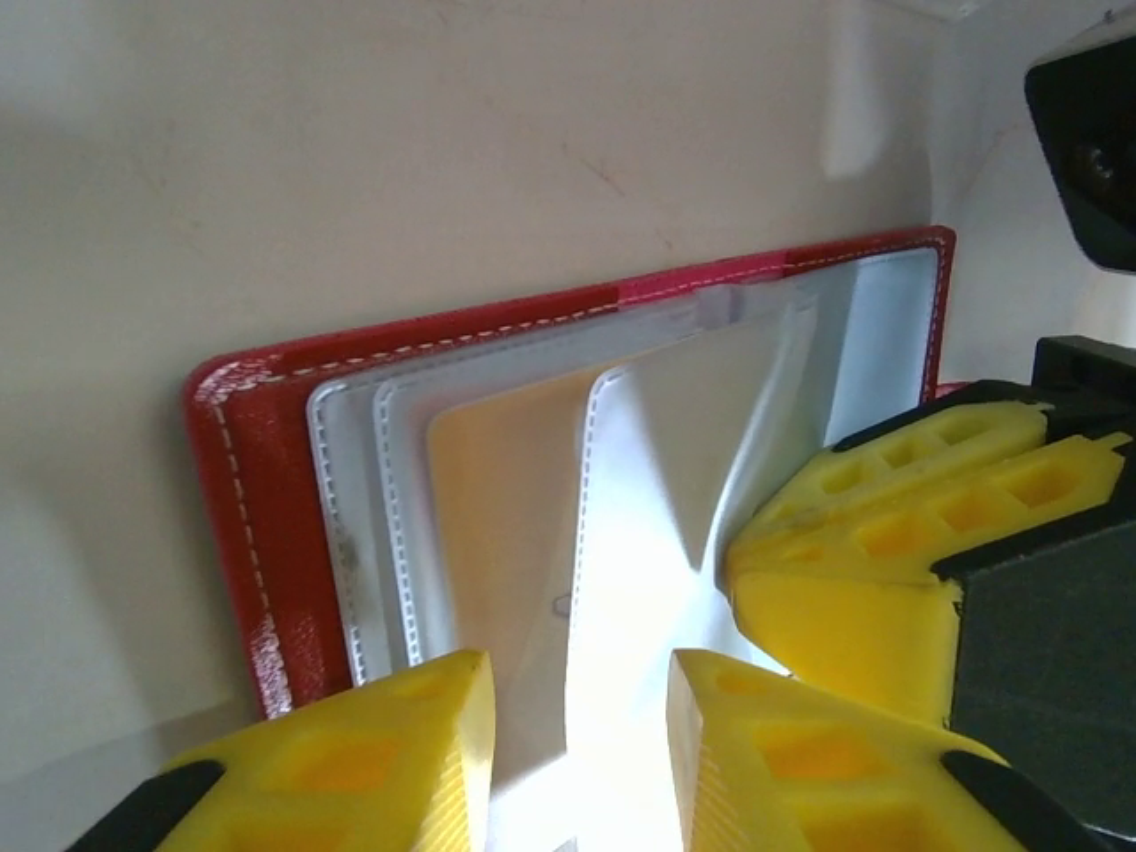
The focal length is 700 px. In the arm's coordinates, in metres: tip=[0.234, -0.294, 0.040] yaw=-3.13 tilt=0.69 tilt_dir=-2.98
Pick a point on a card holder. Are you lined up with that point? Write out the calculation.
Card holder: pixel (249, 462)
Spot straight below the gripper: (501, 618)
Offset right in the picture: about -0.031 m
Offset up in the picture: about 0.034 m
Picture right, in the arm's axes = (cos(yaw), sin(yaw)) = (cos(-3.13), sin(-3.13)) = (-1.000, -0.012)
Picture up, in the arm's axes = (-sin(yaw), cos(yaw)) = (0.012, -1.000)
Move = offset right * picture right + offset up * picture up = -0.031 * (-1.000, -0.012) + 0.034 * (0.012, -1.000) = (0.031, -0.034) m
Goal = tip + move = (0.234, -0.294) + (0.031, -0.034) = (0.265, -0.328) m
Distance to move = sqrt(0.031^2 + (-0.034)^2) = 0.046 m
Lined up (within 0.02 m)? 0.046 >= 0.02, so no
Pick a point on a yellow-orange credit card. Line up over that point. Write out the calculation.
Yellow-orange credit card: pixel (506, 515)
Spot straight below the gripper: (501, 618)
Offset right in the picture: about 0.002 m
Offset up in the picture: about 0.017 m
Picture right, in the arm's axes = (cos(yaw), sin(yaw)) = (cos(-3.13), sin(-3.13)) = (-1.000, -0.012)
Picture up, in the arm's axes = (-sin(yaw), cos(yaw)) = (0.012, -1.000)
Move = offset right * picture right + offset up * picture up = 0.002 * (-1.000, -0.012) + 0.017 * (0.012, -1.000) = (-0.002, -0.017) m
Goal = tip + move = (0.234, -0.294) + (-0.002, -0.017) = (0.232, -0.311) m
Distance to move = sqrt((-0.002)^2 + (-0.017)^2) = 0.017 m
Lined up already (within 0.02 m)? 0.017 < 0.02, so yes
